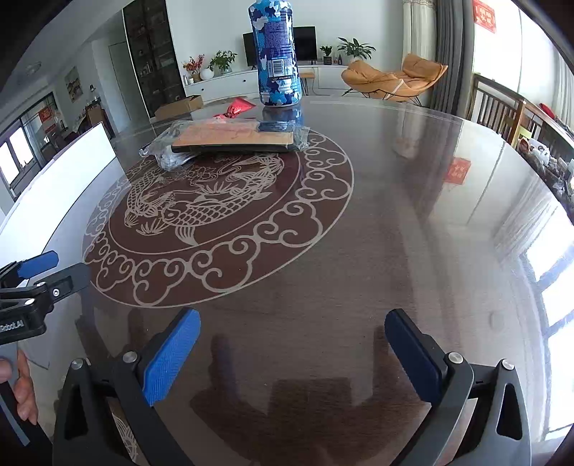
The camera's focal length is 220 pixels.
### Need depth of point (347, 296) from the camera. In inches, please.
5.7 inches

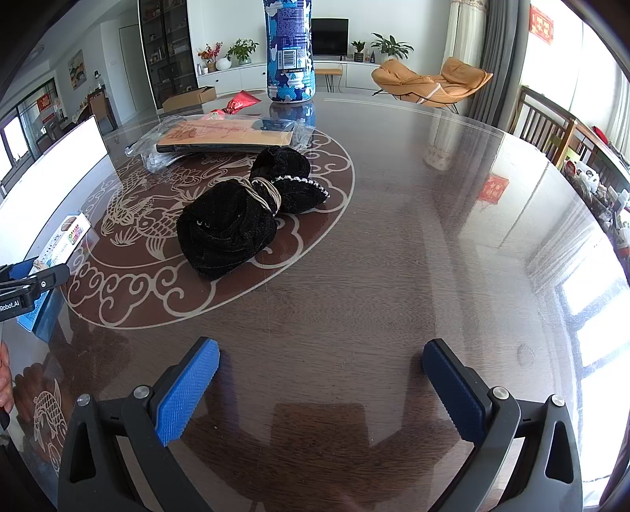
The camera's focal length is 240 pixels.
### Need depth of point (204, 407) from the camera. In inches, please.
4.1 inches

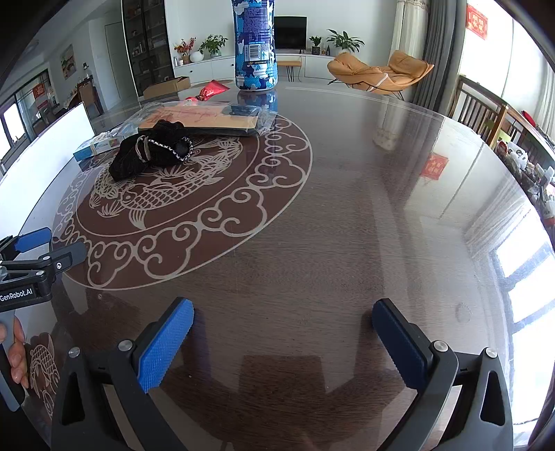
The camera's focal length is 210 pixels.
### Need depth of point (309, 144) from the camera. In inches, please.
9.6 inches

